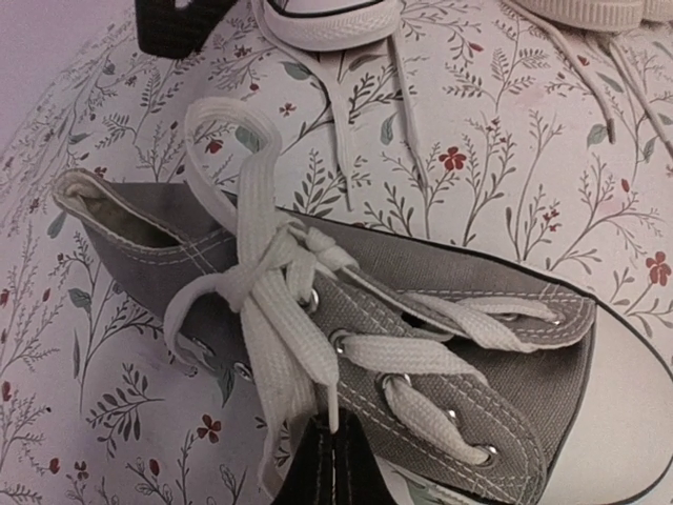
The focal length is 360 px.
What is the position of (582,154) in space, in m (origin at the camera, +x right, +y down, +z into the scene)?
(0.136, -0.051, 0.159)

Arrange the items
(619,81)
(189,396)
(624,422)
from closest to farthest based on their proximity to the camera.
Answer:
(624,422) < (189,396) < (619,81)

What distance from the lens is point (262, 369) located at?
8.5 cm

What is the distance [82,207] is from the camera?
118mm

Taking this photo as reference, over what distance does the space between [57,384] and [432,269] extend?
215mm

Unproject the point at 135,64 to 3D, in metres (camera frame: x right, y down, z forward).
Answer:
(-0.190, -0.175, 0.277)

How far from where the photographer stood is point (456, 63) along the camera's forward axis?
19.9cm

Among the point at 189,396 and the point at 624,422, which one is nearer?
the point at 624,422

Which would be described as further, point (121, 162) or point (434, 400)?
point (121, 162)

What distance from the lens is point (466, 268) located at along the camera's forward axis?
116 mm

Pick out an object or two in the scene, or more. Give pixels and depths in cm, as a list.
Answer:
- loose bow (263, 276): 8.9 cm

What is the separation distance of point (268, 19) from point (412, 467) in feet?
0.916

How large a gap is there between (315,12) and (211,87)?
0.092 meters

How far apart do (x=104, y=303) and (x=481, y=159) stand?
0.718ft

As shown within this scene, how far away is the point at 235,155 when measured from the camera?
0.647 feet

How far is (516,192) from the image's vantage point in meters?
0.158

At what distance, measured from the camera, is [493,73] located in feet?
0.627

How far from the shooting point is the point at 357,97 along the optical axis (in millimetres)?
199
